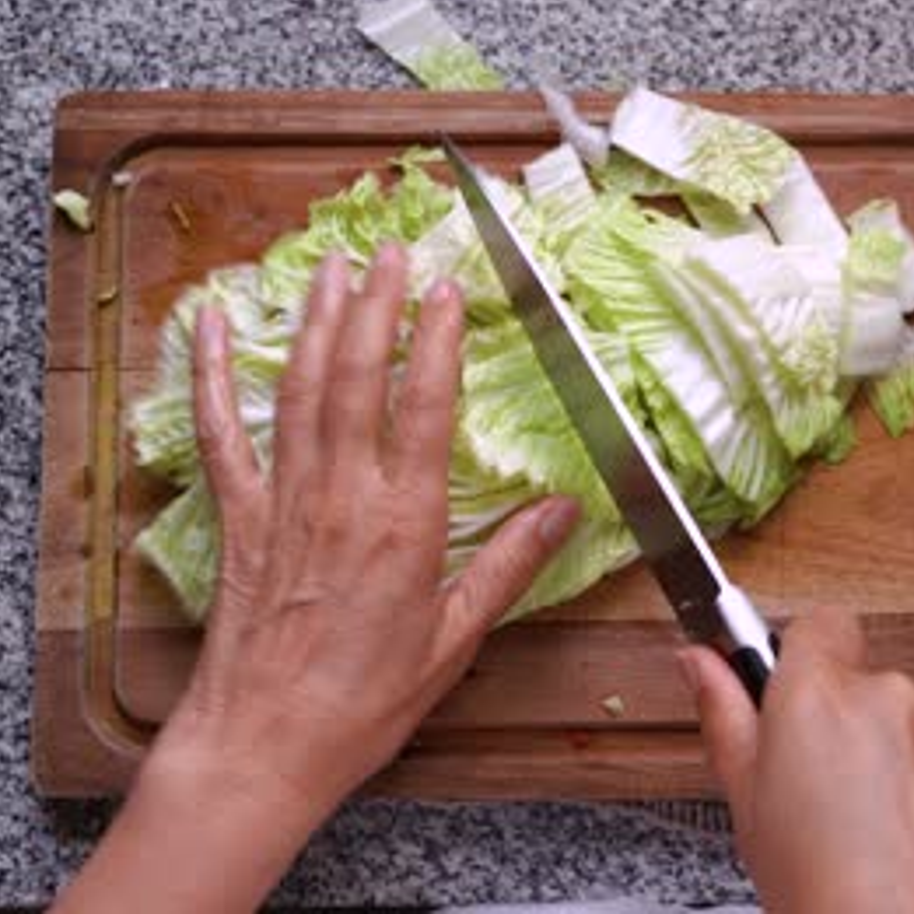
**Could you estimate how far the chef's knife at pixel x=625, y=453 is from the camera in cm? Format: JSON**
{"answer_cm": 85.7}

